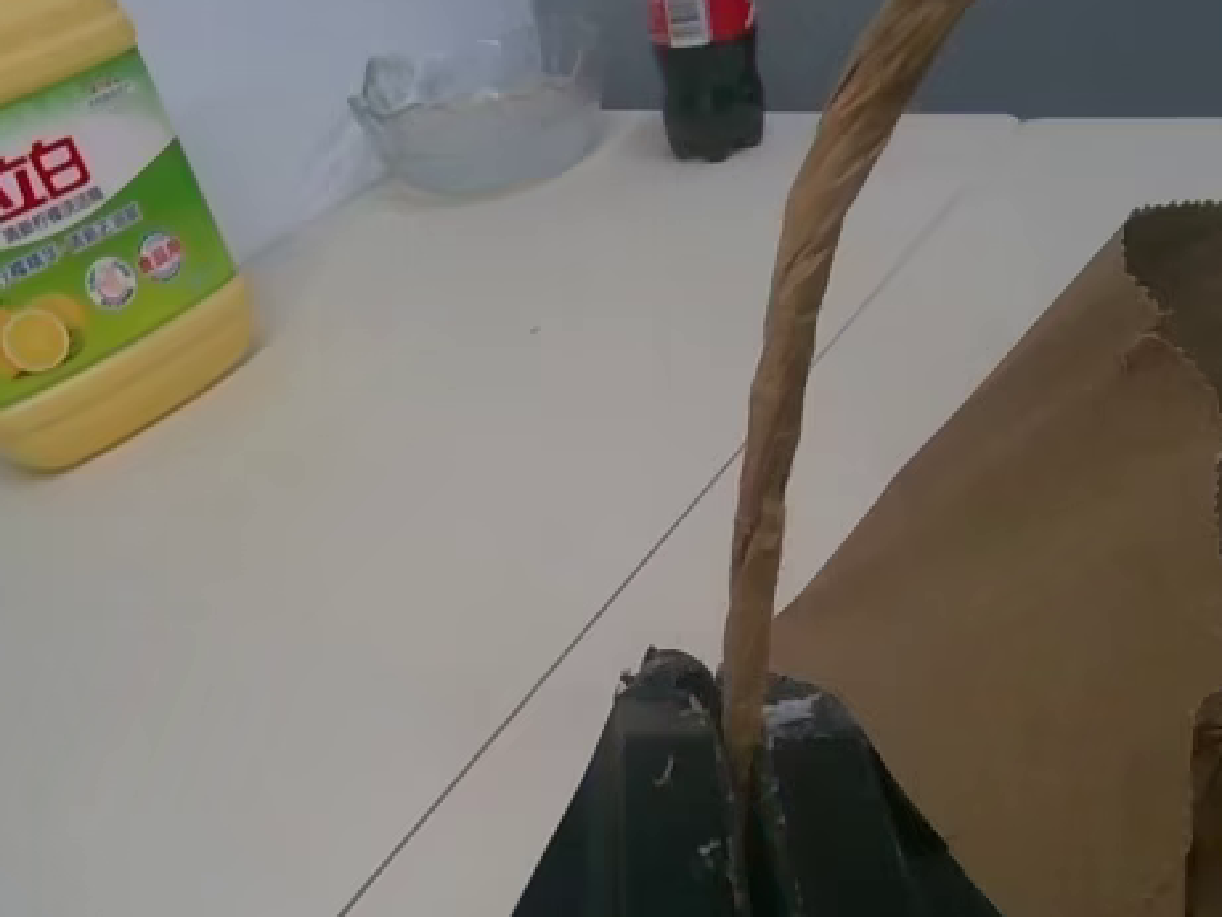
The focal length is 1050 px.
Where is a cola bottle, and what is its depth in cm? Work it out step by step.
Pixel: (682, 17)
Edge pixels: (661, 65), (756, 56)
Size in the image = √((756 − 661)² + (65 − 56)²) = 95 px
Real size ≈ 5.2 cm
Depth = focal length × real size / size in the image = 1050 × 5.2 / 95 = 57.5 cm
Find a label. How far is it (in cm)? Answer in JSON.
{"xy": [38, 231], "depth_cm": 42.6}
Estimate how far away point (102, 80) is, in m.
0.430
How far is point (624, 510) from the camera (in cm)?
37.4
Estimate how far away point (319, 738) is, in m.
0.319
